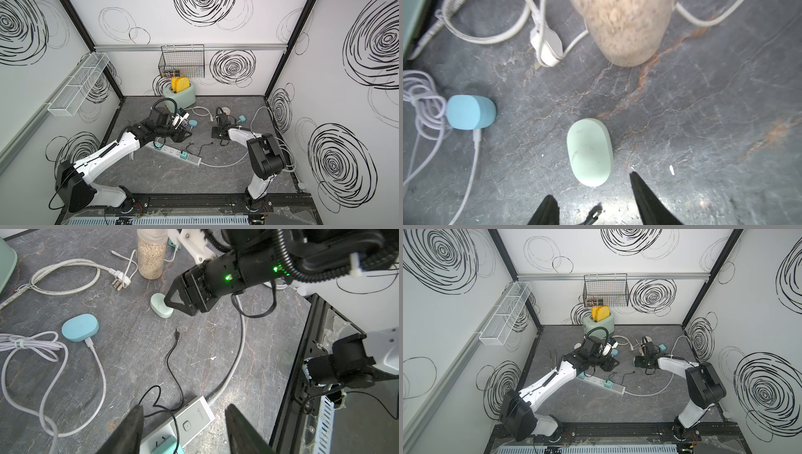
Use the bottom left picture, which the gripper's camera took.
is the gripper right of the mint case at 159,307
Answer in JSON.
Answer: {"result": true}
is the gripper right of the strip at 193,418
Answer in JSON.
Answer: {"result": false}
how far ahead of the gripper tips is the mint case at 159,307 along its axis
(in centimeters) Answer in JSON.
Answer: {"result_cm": 27}
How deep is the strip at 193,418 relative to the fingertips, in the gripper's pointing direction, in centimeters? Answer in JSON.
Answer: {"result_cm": 10}
